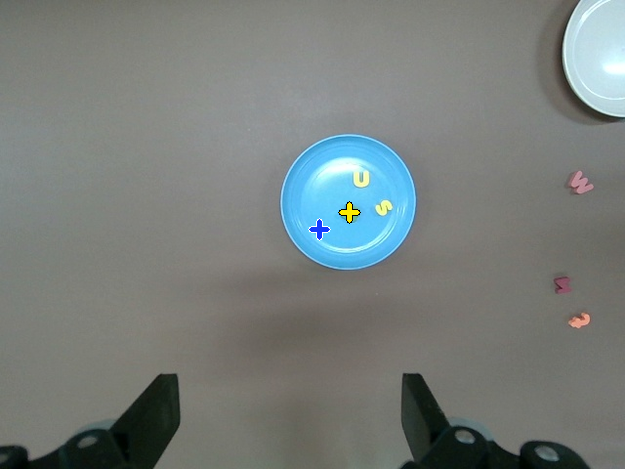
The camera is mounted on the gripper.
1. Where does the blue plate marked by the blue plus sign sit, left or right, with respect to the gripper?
Right.
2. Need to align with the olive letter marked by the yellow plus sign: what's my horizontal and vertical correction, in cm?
6.2 cm to the right and 6.7 cm up.
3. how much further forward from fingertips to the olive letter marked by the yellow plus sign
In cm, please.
41.5 cm.
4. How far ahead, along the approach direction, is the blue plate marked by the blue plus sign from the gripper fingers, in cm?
41.5 cm.
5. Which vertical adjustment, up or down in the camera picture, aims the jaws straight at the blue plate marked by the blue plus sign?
Up.
